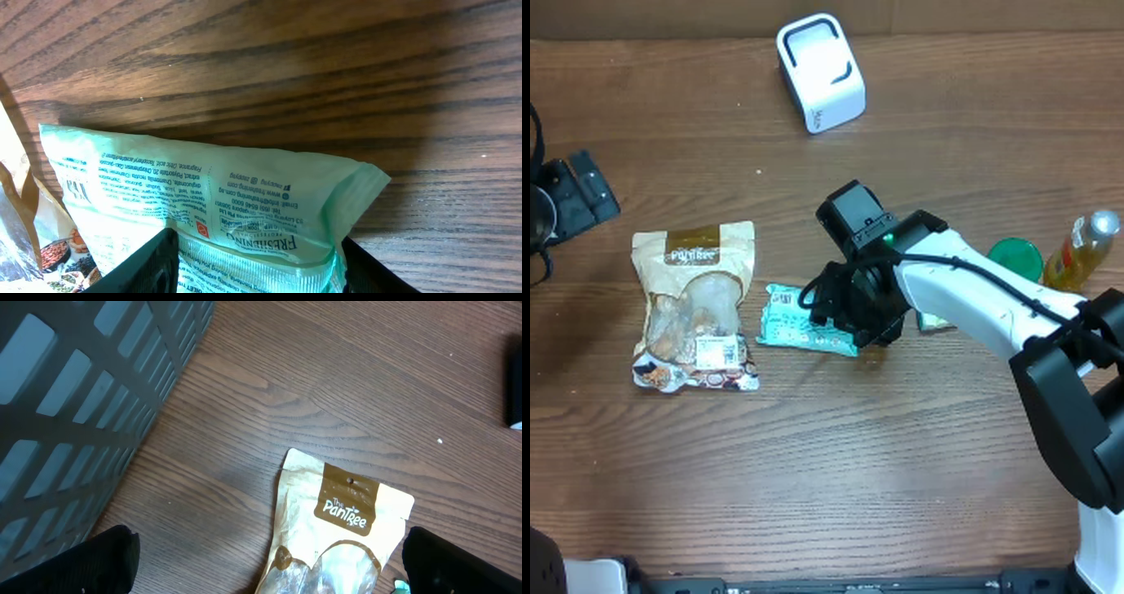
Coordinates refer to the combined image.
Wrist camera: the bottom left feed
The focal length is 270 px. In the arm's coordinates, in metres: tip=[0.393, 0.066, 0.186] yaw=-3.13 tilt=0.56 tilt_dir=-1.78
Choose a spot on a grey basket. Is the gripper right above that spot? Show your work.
Grey basket: pixel (74, 390)
Where the gripper would land: (237, 494)
Offset right in the picture ~ -0.078 m
Offset up in the picture ~ 0.059 m
Picture right, in the arm's axes = (cos(yaw), sin(yaw)) = (cos(-3.13), sin(-3.13)) = (-1.000, -0.012)
Picture up, in the arm's axes = (-sin(yaw), cos(yaw)) = (0.012, -1.000)
Move = offset right * picture right + offset up * picture up = -0.078 * (-1.000, -0.012) + 0.059 * (0.012, -1.000) = (0.079, -0.058) m
New position = tip + move = (0.393, 0.066) + (0.079, -0.058) = (0.472, 0.008) m
Distance to move = sqrt(0.079**2 + (-0.058)**2) = 0.098 m
Lined up (within 0.02 m)? 0.098 >= 0.02, so no
